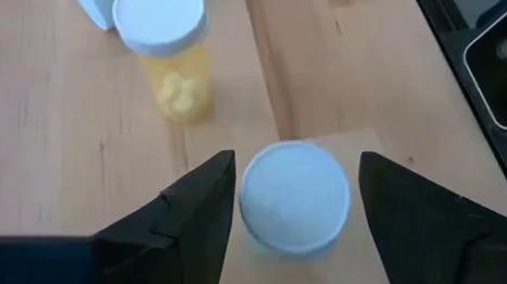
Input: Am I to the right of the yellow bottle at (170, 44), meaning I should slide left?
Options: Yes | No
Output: Yes
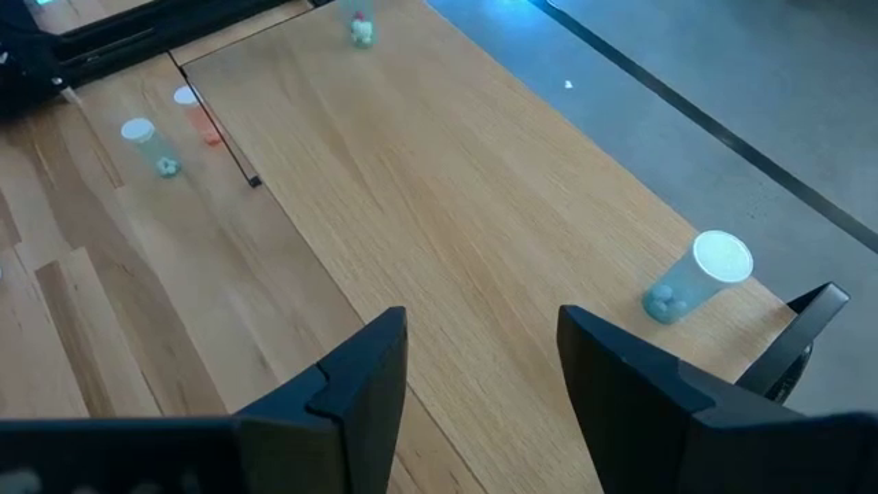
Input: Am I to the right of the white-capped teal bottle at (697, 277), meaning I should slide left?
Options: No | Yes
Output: No
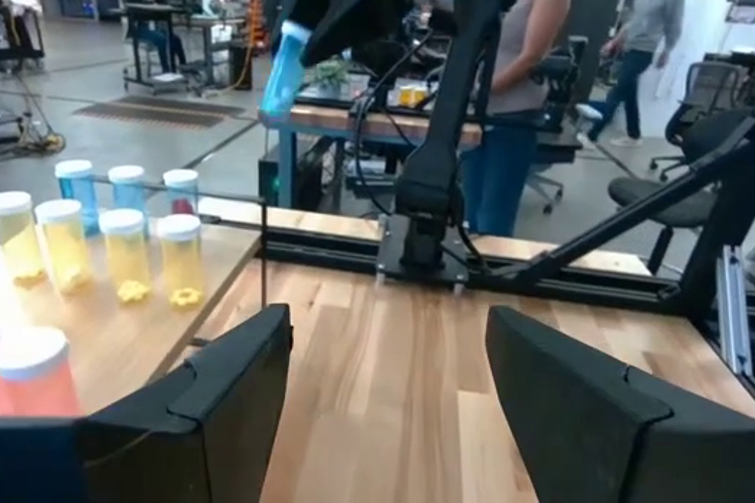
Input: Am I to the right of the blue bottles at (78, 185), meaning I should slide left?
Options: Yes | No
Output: Yes
